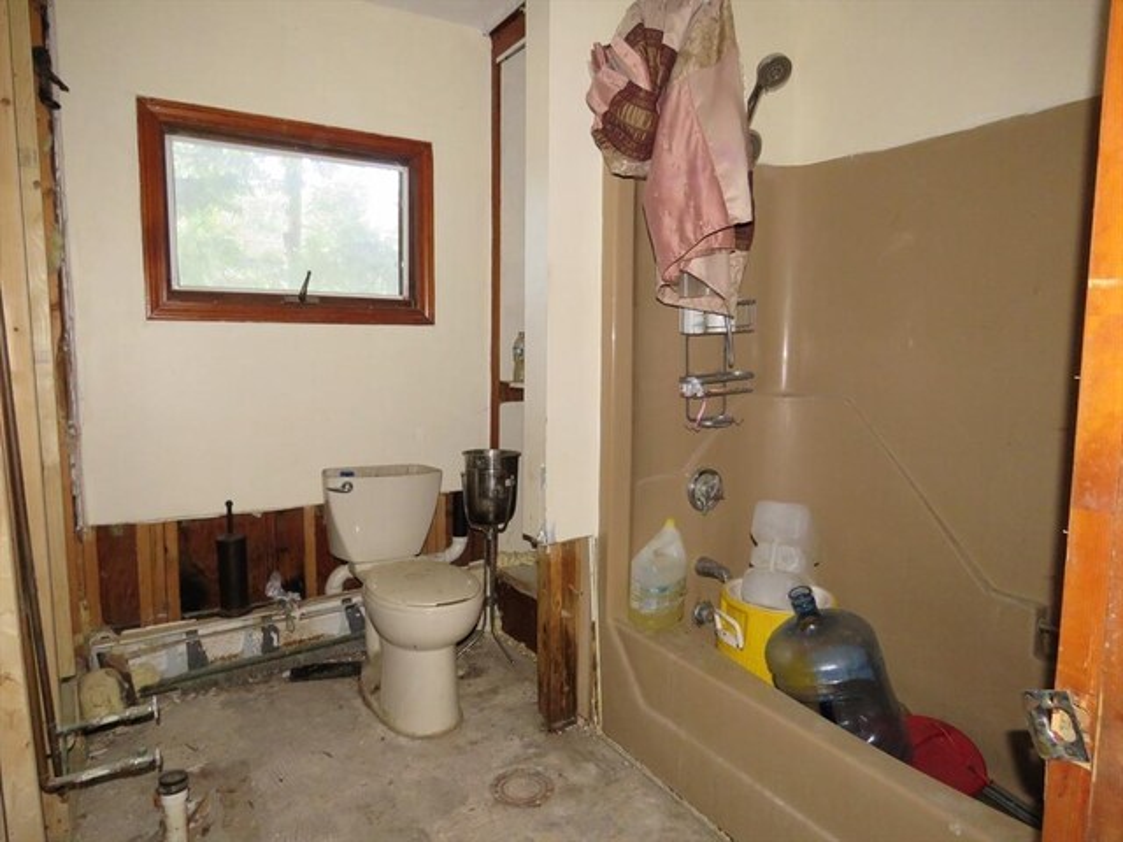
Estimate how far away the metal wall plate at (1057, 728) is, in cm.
54.3
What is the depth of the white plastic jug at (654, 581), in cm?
187.4
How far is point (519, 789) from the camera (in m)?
1.706
